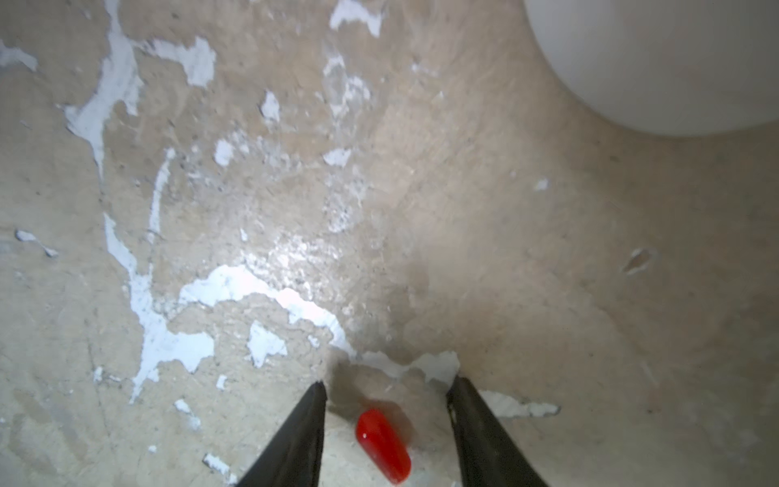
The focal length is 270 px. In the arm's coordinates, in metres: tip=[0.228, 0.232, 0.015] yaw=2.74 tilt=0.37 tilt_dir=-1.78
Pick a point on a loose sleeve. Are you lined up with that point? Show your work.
Loose sleeve: at (384, 444)
Where the gripper would land: (390, 389)
Error right in the picture ≈ -0.001 m
Error up in the picture ≈ -0.015 m
Picture right, in the arm's axes = (cos(yaw), sin(yaw)) = (cos(2.74), sin(2.74)) = (-0.920, 0.391)
Picture up, in the arm's axes = (-sin(yaw), cos(yaw)) = (-0.391, -0.920)
Move = error right × picture right + error up × picture up = -0.001 × (-0.920, 0.391) + (-0.015) × (-0.391, -0.920) = (0.007, 0.013) m
Goal = tip + move = (0.228, 0.232) + (0.007, 0.013) = (0.235, 0.245) m
Length of the move = √(0.007² + 0.013²) = 0.015 m
Lined up (within 0.02 m)? 0.015 < 0.02, so yes
